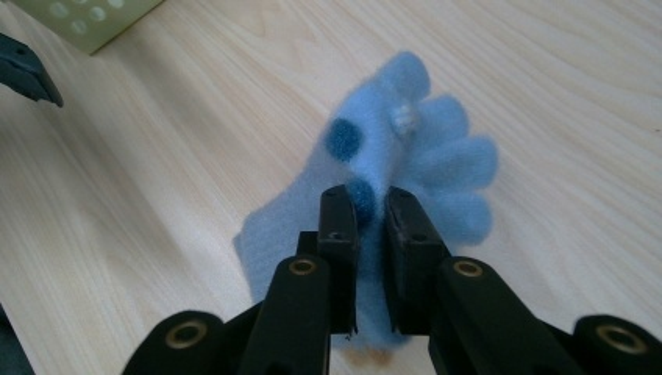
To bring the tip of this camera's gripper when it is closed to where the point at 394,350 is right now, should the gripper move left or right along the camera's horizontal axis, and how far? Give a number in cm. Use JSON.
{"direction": "right", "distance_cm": 2.4}

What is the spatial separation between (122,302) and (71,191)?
8.6 cm

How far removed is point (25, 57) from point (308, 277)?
0.158 m

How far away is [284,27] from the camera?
0.237 meters

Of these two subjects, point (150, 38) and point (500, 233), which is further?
point (150, 38)

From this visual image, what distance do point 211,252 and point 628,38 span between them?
27.8 cm

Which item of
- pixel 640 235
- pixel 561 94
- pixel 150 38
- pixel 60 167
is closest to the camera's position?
pixel 640 235

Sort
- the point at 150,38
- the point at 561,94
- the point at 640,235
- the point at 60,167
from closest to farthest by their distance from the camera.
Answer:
the point at 640,235 < the point at 561,94 < the point at 60,167 < the point at 150,38

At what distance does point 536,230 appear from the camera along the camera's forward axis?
0.180m

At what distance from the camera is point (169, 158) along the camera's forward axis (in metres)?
0.221

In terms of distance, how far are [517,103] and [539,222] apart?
7.1cm

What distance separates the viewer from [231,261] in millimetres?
197

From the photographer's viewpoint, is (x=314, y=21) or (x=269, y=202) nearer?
(x=269, y=202)

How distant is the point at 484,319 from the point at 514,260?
0.149m

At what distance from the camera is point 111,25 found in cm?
24.3

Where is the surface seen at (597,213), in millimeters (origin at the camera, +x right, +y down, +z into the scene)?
(141, 14, 178)

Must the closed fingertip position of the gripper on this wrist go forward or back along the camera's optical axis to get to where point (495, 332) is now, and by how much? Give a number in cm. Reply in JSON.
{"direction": "back", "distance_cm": 6.5}

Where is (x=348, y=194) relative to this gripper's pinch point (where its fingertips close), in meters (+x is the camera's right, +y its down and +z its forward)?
(-0.004, -0.005, -0.026)

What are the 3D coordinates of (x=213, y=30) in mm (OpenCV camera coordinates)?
(-85, -114, 245)

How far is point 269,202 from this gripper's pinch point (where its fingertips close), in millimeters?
100

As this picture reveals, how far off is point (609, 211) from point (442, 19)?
0.492 feet

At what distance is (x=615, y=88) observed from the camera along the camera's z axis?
0.194m

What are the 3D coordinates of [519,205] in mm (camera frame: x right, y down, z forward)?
(103, 10, 184)

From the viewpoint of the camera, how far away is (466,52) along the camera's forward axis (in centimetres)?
21.3

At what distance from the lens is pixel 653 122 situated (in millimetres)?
186

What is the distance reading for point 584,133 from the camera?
0.190m

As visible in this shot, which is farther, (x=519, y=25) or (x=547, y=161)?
(x=519, y=25)
